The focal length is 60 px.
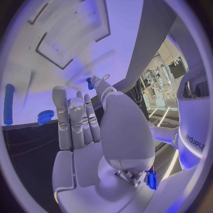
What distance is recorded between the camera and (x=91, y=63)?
0.097 metres

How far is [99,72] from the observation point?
0.131 metres

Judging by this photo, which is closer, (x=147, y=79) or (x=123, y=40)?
(x=123, y=40)

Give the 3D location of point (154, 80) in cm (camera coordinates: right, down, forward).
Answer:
(266.8, -108.6, 246.5)

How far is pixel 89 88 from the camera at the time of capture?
0.402 ft

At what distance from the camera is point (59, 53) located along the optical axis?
41 mm

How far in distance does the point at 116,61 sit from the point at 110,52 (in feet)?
0.119

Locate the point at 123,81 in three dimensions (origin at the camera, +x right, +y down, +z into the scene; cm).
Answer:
(9.9, -10.1, 28.6)

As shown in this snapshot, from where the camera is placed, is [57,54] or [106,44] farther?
[106,44]

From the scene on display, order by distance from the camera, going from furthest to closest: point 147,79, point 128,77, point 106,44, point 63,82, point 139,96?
1. point 147,79
2. point 139,96
3. point 128,77
4. point 63,82
5. point 106,44

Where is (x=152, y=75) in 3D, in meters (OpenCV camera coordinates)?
(2.559, -1.309, 2.447)

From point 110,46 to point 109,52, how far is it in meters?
0.011

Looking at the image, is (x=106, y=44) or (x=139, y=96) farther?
(x=139, y=96)

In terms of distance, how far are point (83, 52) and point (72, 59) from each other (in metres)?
0.024

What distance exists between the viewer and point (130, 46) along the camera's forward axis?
0.317 feet

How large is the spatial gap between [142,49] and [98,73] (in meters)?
0.133

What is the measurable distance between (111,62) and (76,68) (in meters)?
0.078

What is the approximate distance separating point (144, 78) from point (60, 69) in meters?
3.659

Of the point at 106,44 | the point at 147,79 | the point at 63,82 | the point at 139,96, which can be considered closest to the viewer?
the point at 106,44

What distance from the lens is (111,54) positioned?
0.098 m

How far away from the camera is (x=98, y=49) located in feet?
0.252

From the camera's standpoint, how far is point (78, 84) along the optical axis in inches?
5.13

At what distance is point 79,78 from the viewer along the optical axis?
0.114m
